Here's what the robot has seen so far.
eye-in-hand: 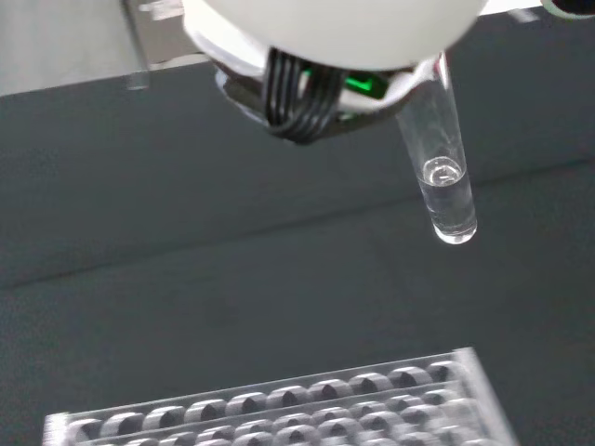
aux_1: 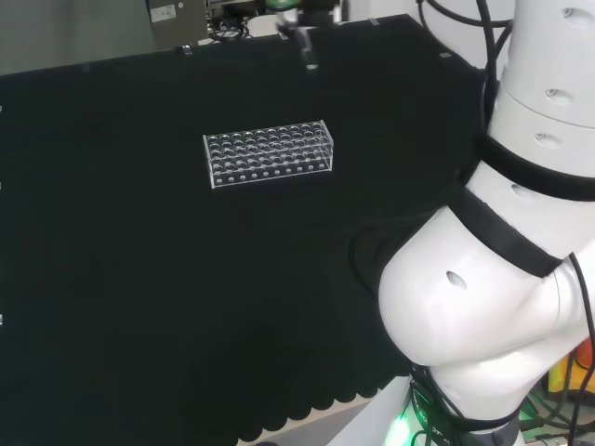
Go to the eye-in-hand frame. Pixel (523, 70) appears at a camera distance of 69.5 cm.
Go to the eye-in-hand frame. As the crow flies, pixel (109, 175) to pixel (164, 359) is 23.9 cm.
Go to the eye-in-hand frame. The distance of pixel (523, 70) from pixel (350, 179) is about 28.9 cm.
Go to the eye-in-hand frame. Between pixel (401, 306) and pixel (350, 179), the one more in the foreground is pixel (401, 306).
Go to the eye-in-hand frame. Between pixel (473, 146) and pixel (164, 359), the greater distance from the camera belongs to pixel (473, 146).
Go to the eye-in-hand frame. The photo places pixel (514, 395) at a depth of 40.2 cm.
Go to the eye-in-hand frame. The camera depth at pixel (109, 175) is 59.1 cm.
